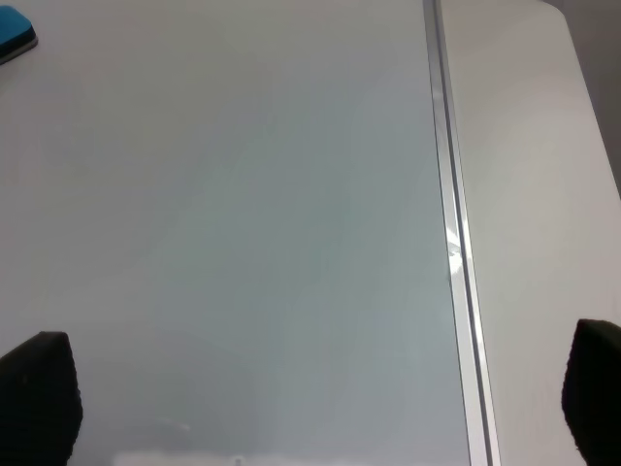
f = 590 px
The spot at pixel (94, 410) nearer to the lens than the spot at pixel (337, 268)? Yes
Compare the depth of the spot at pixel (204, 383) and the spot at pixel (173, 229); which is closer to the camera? The spot at pixel (204, 383)
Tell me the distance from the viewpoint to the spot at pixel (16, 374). 3.8 in
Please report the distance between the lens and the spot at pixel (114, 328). 15.3 in
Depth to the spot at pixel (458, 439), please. 14.7 in
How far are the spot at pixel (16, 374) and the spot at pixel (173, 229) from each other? 13.4 in
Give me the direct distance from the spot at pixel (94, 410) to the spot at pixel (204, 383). 2.6 in
